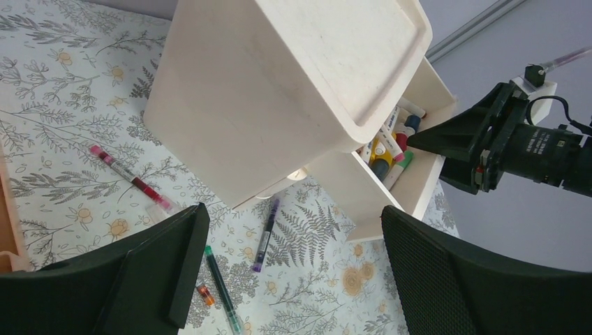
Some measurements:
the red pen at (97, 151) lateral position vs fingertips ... 23.5 centimeters to the left
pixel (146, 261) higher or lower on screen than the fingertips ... lower
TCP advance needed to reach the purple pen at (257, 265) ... 8.6 centimeters
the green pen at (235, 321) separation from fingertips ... 29.8 centimeters
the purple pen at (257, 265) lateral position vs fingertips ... 5.3 centimeters to the left
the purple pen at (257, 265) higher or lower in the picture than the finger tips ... lower
